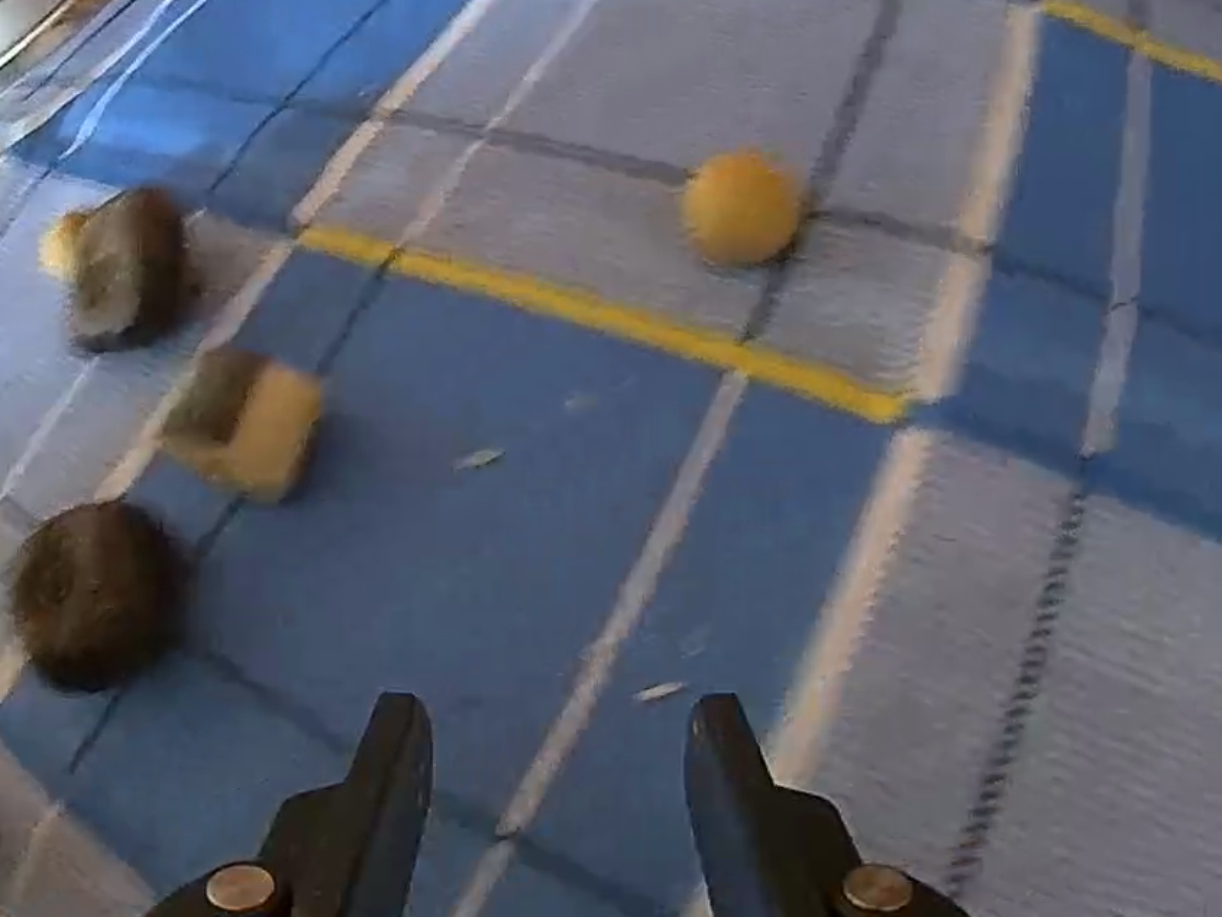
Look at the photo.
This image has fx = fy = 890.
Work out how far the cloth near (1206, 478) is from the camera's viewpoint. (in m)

0.146 metres

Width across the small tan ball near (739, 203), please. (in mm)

26 millimetres

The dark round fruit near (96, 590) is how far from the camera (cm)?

16.8 centimetres

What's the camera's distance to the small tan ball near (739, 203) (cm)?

18.2 centimetres

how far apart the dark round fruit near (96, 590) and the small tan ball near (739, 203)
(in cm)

16.0 centimetres

